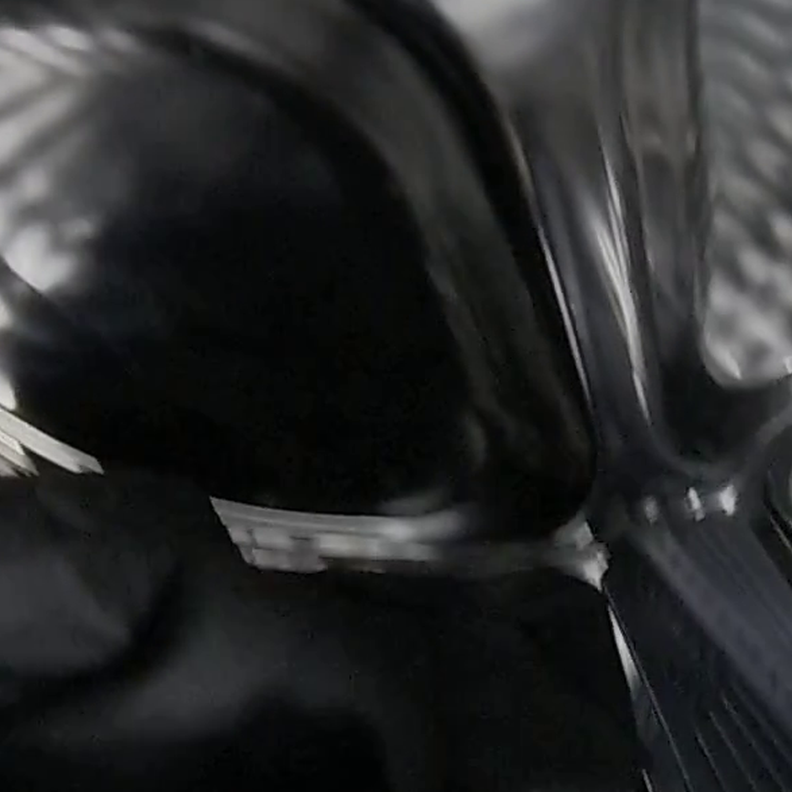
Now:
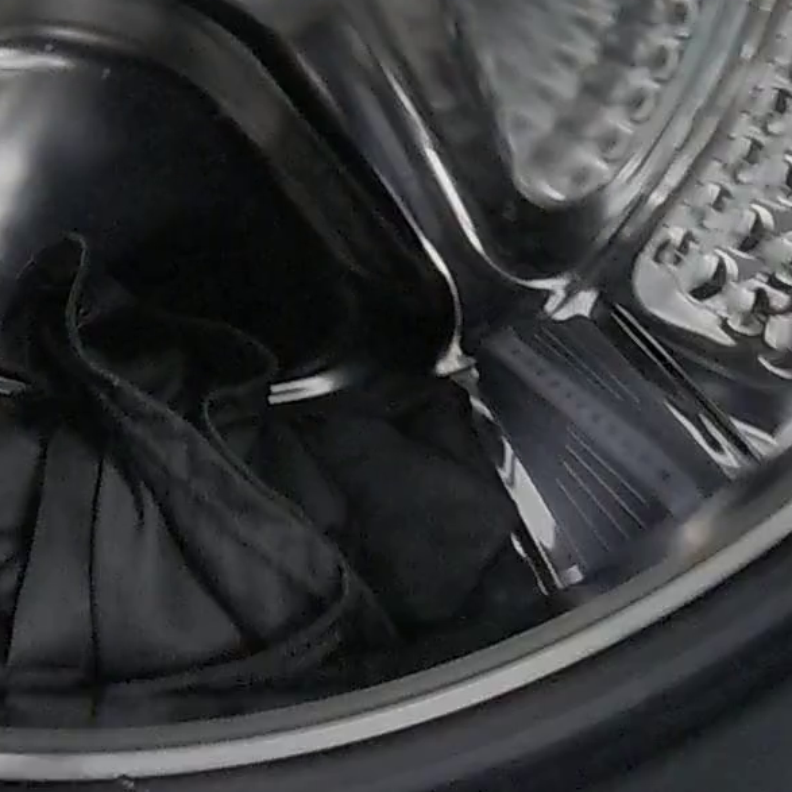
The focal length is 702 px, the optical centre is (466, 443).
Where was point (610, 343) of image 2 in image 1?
[768, 558]
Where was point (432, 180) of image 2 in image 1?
[615, 319]
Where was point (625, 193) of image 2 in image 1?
out of view
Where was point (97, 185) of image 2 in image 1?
[213, 235]
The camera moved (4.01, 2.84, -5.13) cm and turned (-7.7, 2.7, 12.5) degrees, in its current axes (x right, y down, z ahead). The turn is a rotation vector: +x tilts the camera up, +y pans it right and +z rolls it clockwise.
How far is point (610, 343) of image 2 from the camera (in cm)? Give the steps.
Same point in image 1: (768, 558)
Lens distortion: too large to triangulate
Depth by eye: about 31.4 cm
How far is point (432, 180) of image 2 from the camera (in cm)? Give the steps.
Same point in image 1: (615, 319)
Lens distortion: too large to triangulate
Depth by eye: about 28.5 cm
